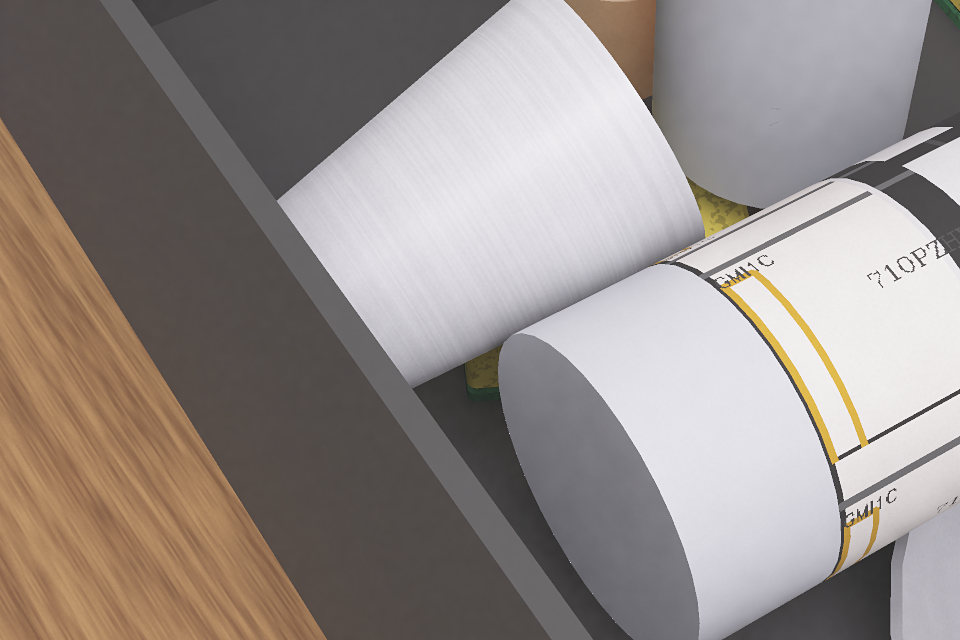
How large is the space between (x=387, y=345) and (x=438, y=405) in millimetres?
120

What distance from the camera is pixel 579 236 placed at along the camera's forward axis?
1.498 ft

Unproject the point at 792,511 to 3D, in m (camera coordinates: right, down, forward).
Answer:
(0.070, 0.043, 0.426)

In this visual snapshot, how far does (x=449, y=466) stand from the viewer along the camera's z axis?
0.364 m

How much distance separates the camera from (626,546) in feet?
1.474

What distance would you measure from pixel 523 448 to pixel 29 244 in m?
0.215

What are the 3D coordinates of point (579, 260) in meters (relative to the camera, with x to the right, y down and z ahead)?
(0.024, -0.015, 0.461)

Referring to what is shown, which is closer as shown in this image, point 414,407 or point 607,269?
point 414,407

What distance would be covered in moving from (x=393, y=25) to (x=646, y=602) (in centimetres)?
29.3

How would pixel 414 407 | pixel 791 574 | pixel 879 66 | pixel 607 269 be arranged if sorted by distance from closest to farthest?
pixel 414 407
pixel 791 574
pixel 607 269
pixel 879 66

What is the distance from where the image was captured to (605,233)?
0.458 m

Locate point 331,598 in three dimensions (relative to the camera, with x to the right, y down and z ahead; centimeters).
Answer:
(-3.9, 7.4, 50.1)

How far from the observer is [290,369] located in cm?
43.2

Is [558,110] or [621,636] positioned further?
[621,636]

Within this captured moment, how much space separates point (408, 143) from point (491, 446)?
138 millimetres

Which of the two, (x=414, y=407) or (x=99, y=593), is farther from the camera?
(x=99, y=593)

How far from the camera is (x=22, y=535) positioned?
1.811 feet

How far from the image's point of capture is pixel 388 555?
425 mm

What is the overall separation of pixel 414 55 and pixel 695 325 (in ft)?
0.873

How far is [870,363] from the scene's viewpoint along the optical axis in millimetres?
432

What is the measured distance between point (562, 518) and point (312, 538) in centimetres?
6.5

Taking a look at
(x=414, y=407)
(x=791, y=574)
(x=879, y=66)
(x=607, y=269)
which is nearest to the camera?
(x=414, y=407)

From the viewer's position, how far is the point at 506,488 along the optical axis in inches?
22.00
